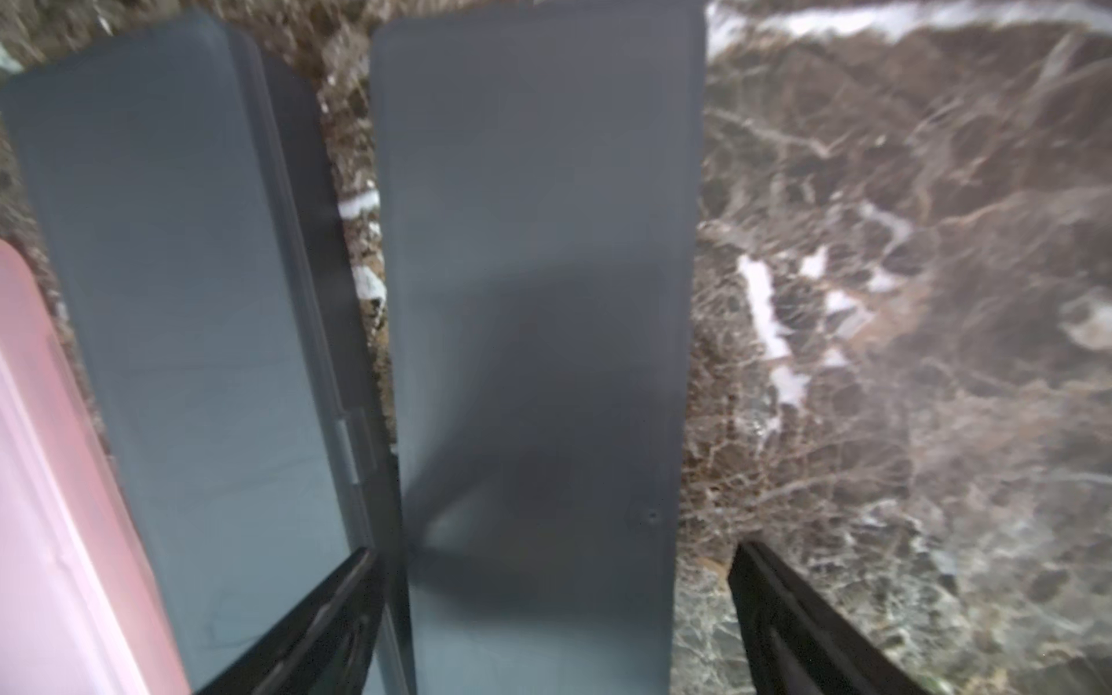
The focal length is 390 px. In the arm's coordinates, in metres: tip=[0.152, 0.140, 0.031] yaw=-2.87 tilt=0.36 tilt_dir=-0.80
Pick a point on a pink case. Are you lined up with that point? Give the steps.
Pink case: pixel (110, 618)
Going straight down, the gripper lands at: (553, 571)
Offset right in the picture: about -0.158 m
Offset up in the picture: about -0.044 m
Picture right, in the arm's axes = (cos(yaw), sin(yaw)) = (cos(-2.87), sin(-2.87)) = (-0.963, -0.268)
Picture up, in the arm's axes = (-sin(yaw), cos(yaw)) = (0.268, -0.963)
Move = offset right * picture right + offset up * picture up = -0.158 * (-0.963, -0.268) + (-0.044) * (0.268, -0.963) = (0.140, 0.085) m
Goal = tip + move = (0.152, 0.140) + (0.140, 0.085) = (0.292, 0.225) m
Distance to move = sqrt(0.140^2 + 0.085^2) = 0.164 m
Lined up (within 0.02 m)? 0.164 >= 0.02, so no
